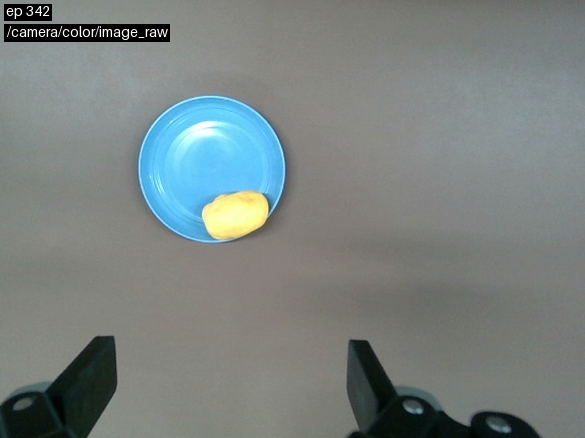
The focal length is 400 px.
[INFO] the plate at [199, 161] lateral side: Left
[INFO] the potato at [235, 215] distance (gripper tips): 0.355 m
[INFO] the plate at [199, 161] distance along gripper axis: 0.403 m
